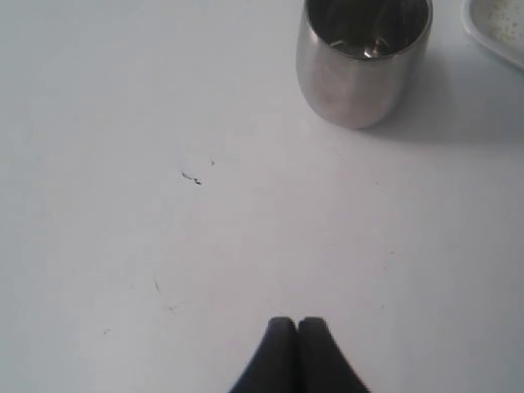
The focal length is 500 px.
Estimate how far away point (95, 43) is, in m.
0.356
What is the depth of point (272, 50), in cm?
35.5
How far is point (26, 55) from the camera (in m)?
0.351
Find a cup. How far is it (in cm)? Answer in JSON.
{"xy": [362, 48], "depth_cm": 32.5}
